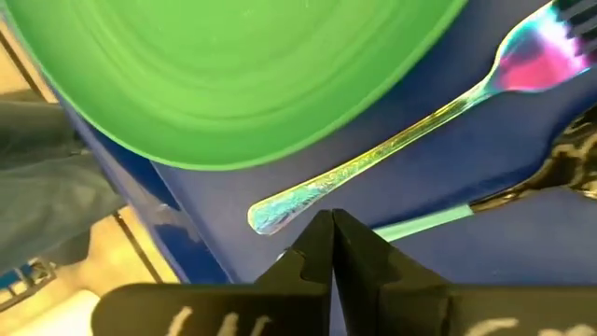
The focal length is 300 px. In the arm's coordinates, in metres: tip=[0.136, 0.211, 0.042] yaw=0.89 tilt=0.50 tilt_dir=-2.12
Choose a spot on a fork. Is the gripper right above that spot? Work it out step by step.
Fork: at (391, 149)
Where the gripper would land: (368, 172)
Error right in the image ≈ 0.009 m
Error up in the image ≈ 0.013 m
Image right, in the arm's axes = (cos(yaw), sin(yaw)) = (cos(0.89), sin(0.89)) = (0.629, 0.777)
Image up, in the arm's axes = (-sin(yaw), cos(yaw)) = (-0.777, 0.629)
Move = error right * image right + error up * image up = 0.009 * (0.629, 0.777) + 0.013 * (-0.777, 0.629) = (-0.004, 0.015) m
New position = tip + move = (0.136, 0.211) + (-0.004, 0.015) = (0.132, 0.226) m
Distance to move = sqrt((-0.004)^2 + 0.015^2) = 0.016 m
Lined up (within 0.02 m)? 0.016 < 0.02, so yes
